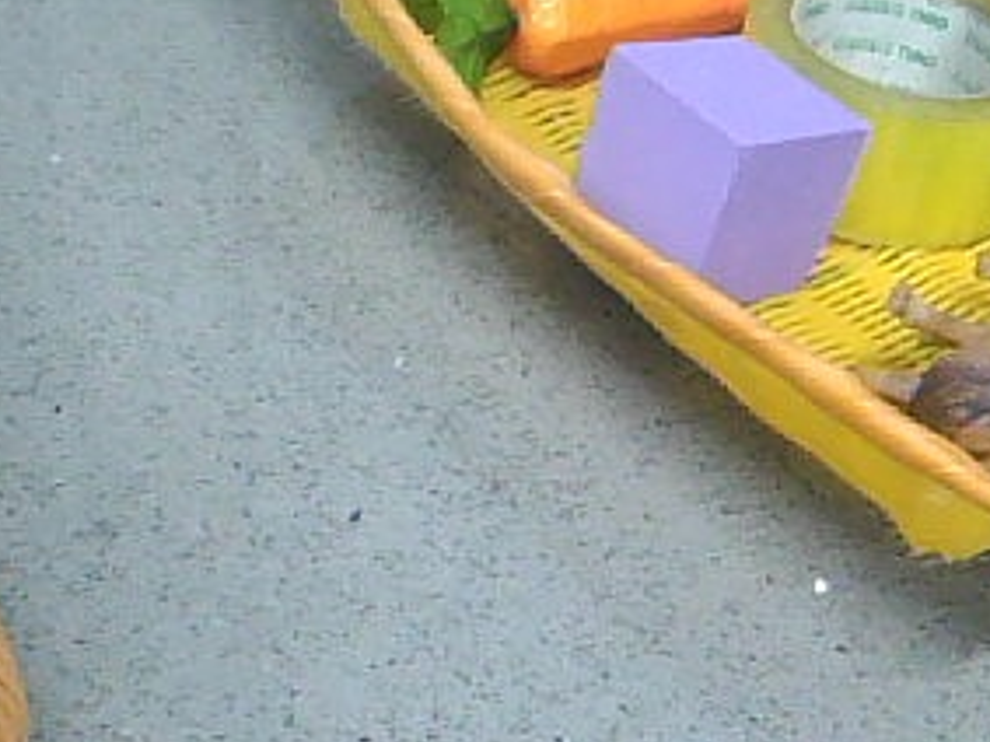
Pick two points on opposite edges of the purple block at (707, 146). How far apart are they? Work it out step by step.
Actual span ≈ 8.3 cm
Edges: (603, 82), (829, 222)
Span in pixels = √((829 - 603)² + (222 - 82)²) = 266 px
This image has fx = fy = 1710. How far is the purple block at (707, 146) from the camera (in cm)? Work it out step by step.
Distance from the camera = focal length × actual span / span in pixels = 1710 × 8.3 / 266 = 53.4 cm
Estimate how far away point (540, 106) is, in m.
0.608
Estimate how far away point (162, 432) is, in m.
0.478
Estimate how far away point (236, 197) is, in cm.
56.3
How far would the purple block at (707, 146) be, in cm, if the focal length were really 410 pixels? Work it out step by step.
Distance from the camera = focal length × actual span / span in pixels = 410 × 8.3 / 266 = 12.8 cm
